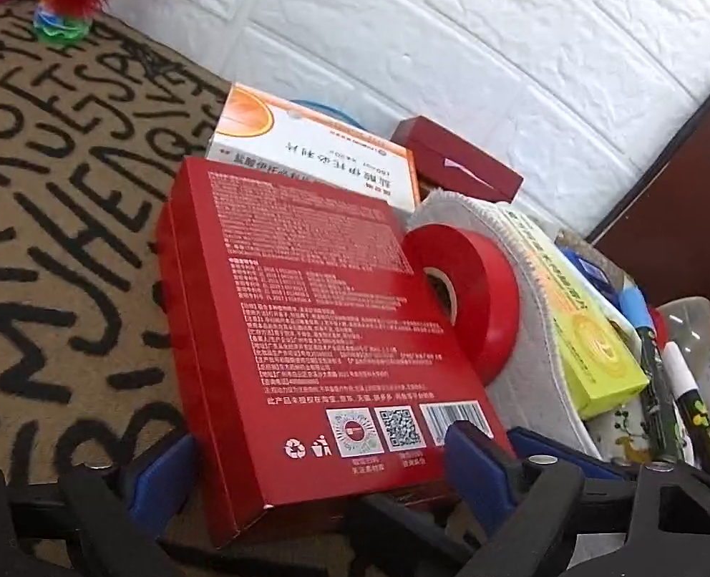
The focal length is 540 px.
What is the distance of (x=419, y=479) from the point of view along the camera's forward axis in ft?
0.465

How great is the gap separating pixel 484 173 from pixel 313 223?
0.164 m

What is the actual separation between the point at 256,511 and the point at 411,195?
7.81 inches

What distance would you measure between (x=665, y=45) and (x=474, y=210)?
0.780ft

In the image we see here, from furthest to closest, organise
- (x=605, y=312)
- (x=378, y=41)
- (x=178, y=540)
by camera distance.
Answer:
1. (x=378, y=41)
2. (x=605, y=312)
3. (x=178, y=540)

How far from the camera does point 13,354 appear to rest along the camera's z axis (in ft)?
0.465

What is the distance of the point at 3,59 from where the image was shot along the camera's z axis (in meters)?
0.233

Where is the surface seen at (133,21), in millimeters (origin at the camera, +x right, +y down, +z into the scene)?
(-165, -206, 347)

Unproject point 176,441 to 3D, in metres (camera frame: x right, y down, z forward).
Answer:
(-0.046, 0.039, 0.129)

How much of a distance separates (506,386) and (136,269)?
5.96 inches

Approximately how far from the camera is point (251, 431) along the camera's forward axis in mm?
128

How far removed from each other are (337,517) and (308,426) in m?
0.030

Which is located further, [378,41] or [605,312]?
[378,41]

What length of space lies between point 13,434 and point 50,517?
2.52 inches

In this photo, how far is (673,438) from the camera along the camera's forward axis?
213 mm

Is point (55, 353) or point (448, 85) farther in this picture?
point (448, 85)

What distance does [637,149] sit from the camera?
0.358m

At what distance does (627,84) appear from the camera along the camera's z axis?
1.091ft

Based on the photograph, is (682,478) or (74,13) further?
(74,13)

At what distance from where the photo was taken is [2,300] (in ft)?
0.494

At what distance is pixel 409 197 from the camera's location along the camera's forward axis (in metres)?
0.277

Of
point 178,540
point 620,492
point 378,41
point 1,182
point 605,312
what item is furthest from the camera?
point 378,41

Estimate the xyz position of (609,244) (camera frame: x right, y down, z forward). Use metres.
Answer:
(0.204, -0.036, 0.394)
